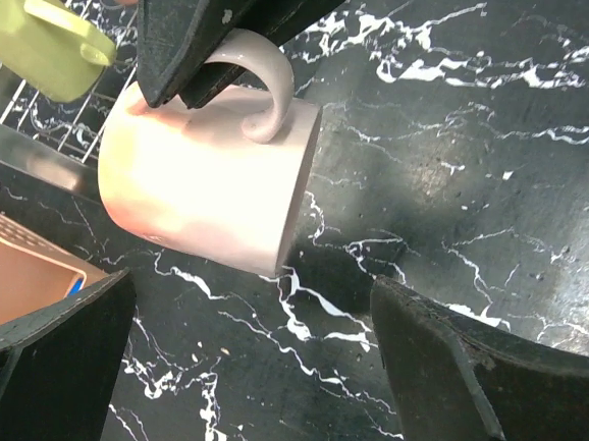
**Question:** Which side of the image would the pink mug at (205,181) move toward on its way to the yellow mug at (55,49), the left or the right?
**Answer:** Left

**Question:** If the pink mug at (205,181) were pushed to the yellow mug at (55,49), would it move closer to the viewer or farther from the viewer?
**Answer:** Farther

